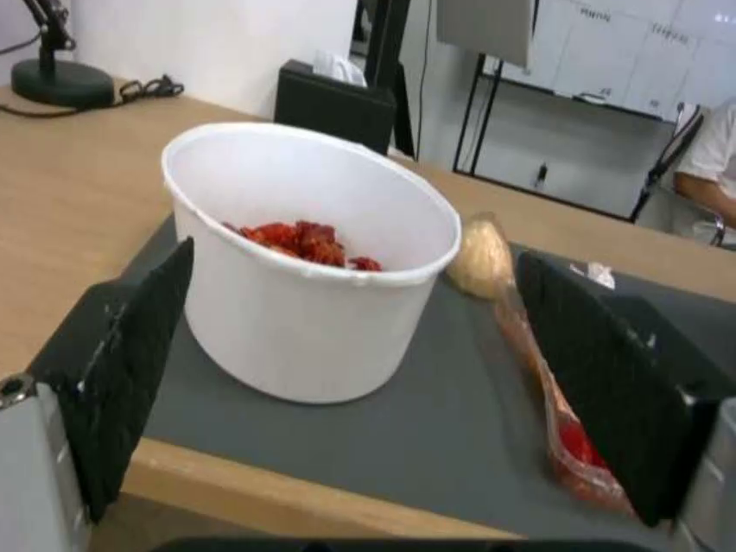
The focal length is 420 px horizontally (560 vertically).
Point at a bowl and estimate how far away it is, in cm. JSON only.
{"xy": [305, 331], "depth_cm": 25.5}
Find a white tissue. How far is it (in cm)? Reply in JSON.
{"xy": [331, 66], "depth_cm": 71.6}
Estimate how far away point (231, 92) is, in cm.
82.9
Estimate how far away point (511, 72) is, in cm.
261.4
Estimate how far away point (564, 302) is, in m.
0.101
